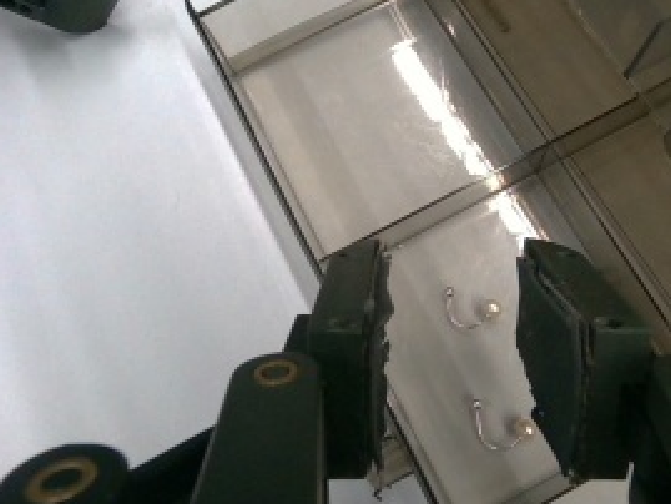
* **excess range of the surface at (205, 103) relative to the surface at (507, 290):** 3.1 centimetres
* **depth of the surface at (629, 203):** 14.2 centimetres
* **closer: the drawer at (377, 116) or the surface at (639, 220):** the surface at (639, 220)
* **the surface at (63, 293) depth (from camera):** 16.3 centimetres
